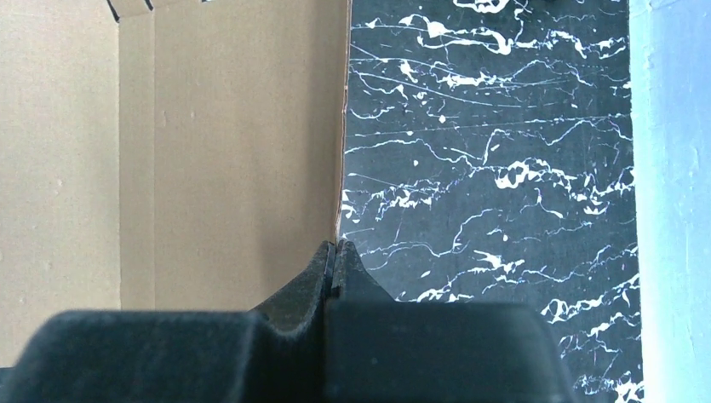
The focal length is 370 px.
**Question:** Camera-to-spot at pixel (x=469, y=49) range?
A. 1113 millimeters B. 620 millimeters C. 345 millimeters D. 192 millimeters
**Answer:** C. 345 millimeters

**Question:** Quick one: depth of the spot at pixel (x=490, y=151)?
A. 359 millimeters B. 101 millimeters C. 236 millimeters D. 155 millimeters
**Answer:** A. 359 millimeters

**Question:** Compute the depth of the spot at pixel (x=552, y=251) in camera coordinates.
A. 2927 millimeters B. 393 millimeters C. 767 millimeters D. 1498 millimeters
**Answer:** B. 393 millimeters

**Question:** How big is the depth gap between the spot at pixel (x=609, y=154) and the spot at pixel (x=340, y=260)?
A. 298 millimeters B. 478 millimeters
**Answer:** A. 298 millimeters

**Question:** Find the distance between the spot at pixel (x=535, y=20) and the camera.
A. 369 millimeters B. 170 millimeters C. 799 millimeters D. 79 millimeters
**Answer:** A. 369 millimeters

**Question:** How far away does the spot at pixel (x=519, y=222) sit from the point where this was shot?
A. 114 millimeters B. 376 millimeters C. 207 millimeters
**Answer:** B. 376 millimeters

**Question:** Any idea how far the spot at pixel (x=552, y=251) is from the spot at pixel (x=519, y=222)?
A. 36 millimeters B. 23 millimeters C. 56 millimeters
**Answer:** C. 56 millimeters

